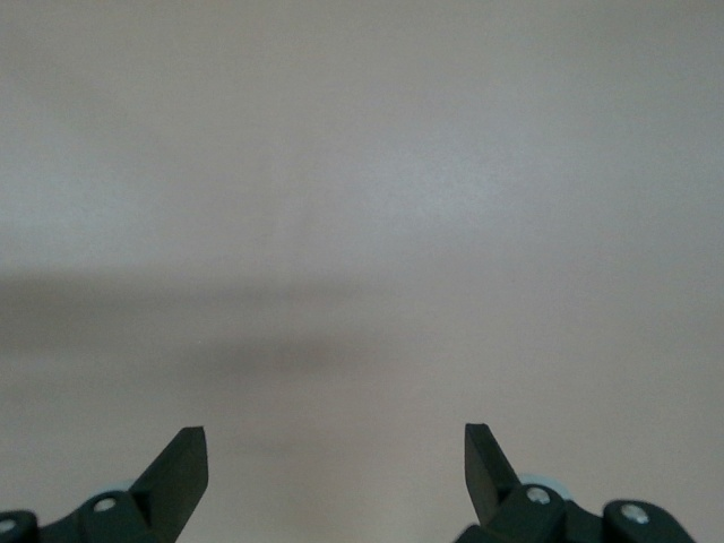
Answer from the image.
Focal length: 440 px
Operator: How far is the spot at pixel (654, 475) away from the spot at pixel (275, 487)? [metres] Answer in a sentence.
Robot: The spot at pixel (654, 475) and the spot at pixel (275, 487) sit about 0.544 metres from each other.
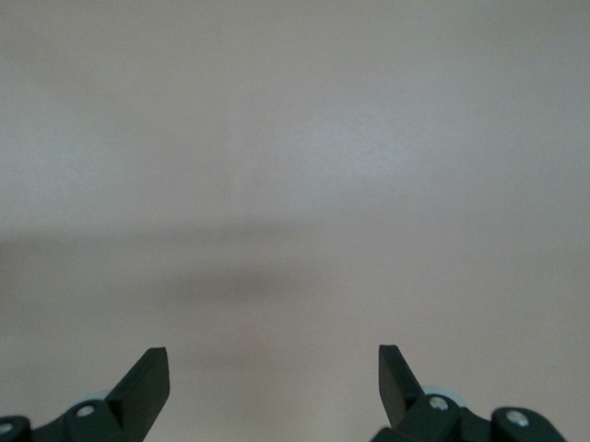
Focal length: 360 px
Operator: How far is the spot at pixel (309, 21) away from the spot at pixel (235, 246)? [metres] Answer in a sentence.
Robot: The spot at pixel (309, 21) and the spot at pixel (235, 246) sit about 0.390 metres from each other.
